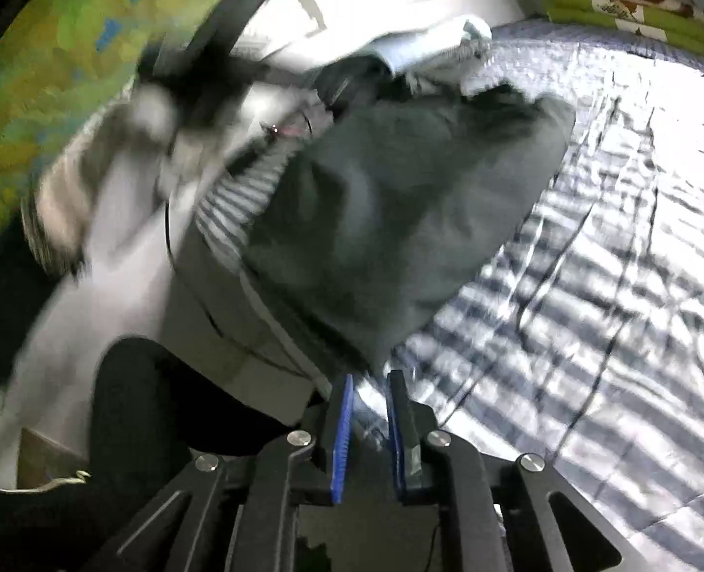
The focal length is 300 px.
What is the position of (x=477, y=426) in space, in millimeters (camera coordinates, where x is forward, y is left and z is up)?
(121, -58, -64)

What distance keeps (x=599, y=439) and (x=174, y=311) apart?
831 millimetres

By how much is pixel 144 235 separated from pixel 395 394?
694mm

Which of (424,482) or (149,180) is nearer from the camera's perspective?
(424,482)

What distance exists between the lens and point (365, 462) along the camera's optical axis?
137mm

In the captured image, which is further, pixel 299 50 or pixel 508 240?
pixel 299 50

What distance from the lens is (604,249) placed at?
136 mm

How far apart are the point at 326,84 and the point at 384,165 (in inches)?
10.84

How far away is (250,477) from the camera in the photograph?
0.215ft

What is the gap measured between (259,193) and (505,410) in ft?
1.484

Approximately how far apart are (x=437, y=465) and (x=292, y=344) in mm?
147

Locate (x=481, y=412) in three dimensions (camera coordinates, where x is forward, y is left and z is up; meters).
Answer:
(0.124, -0.060, -0.059)

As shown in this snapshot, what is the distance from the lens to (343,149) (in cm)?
27.8

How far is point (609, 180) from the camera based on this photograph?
0.162m

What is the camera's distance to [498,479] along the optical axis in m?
0.060

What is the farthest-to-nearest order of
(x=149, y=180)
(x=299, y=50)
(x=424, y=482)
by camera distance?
(x=299, y=50) → (x=149, y=180) → (x=424, y=482)

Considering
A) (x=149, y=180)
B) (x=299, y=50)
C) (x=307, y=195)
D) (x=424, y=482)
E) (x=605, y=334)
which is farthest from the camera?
(x=299, y=50)

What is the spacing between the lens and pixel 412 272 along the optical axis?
17.7cm

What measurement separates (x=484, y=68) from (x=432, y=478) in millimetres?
632

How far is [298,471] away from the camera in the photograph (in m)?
0.067

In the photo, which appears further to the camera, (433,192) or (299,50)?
(299,50)

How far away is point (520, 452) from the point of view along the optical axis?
10.3 centimetres

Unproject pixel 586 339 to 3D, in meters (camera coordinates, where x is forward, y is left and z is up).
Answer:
(0.116, -0.115, -0.025)
